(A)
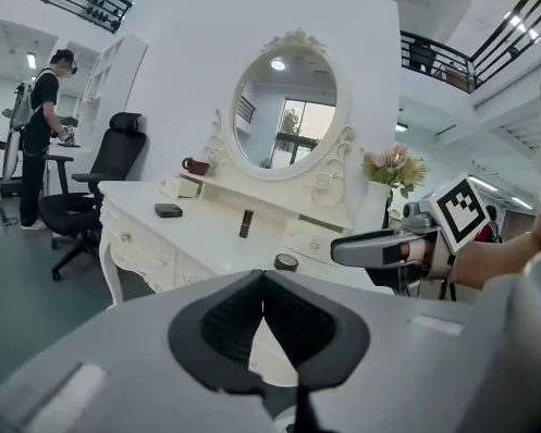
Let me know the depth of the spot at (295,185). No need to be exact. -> Approximately 62cm.
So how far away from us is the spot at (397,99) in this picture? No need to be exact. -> Approximately 47cm.
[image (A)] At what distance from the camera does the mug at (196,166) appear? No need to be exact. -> Approximately 62cm.
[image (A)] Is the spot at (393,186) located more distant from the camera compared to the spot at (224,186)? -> No.
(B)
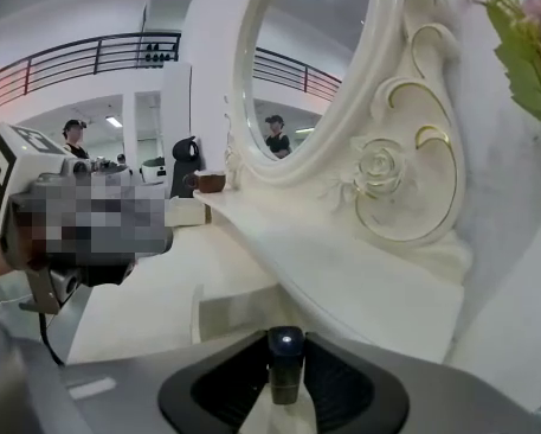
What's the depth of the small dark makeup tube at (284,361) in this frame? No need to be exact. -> Approximately 9cm.
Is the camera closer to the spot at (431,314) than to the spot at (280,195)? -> Yes.
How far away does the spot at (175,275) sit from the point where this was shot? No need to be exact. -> Approximately 30cm.
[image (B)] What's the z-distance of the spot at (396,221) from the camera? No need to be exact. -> Approximately 17cm.
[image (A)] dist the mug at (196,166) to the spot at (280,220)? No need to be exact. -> Approximately 42cm.
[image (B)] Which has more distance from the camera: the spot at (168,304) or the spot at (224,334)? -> The spot at (168,304).
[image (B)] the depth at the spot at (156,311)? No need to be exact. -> Approximately 22cm.
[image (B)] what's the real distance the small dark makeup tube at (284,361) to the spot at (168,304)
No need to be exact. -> Approximately 22cm.
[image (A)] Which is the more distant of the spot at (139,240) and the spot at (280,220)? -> The spot at (280,220).
